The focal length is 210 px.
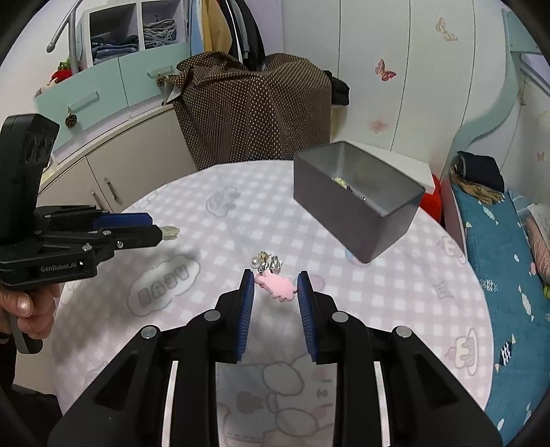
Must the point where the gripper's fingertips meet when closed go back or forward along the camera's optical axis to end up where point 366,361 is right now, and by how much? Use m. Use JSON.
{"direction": "back", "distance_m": 0.079}

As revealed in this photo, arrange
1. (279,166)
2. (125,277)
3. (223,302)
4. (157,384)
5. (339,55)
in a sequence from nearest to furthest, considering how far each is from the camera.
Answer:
(157,384) → (223,302) → (125,277) → (279,166) → (339,55)

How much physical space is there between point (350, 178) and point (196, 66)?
2.743 ft

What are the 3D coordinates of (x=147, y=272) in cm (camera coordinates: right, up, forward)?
(-14.9, -5.7, 21.3)

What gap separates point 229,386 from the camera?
0.130 m

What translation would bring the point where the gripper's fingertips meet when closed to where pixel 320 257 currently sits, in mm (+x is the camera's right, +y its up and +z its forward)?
(48, 1, 92)

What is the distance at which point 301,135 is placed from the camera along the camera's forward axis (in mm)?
767

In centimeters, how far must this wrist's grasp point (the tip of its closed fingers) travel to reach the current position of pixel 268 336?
6.8

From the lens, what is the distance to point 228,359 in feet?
0.209

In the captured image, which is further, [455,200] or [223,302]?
[455,200]

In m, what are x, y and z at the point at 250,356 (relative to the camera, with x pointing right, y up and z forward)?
(-0.020, -0.109, 0.150)

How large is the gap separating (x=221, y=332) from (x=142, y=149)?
2.792 feet

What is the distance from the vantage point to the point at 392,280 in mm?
192

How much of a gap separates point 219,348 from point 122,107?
940 mm

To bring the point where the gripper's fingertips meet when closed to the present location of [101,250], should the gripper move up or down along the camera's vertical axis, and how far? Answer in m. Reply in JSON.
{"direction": "up", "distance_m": 0.019}

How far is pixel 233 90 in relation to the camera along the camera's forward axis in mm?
590

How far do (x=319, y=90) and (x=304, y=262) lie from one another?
79.1 cm

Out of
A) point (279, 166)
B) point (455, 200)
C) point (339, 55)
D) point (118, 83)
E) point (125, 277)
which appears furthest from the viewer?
point (339, 55)

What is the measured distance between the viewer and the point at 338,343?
0.216ft

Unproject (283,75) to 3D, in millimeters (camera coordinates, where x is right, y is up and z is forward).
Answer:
(30, 500, 586)

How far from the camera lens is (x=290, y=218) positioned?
26.7cm

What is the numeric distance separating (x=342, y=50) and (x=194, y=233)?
1.266m

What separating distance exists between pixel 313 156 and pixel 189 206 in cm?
19.1

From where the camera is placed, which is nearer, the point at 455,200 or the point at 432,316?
the point at 432,316

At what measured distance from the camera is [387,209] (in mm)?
260

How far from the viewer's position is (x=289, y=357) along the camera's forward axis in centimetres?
14.8
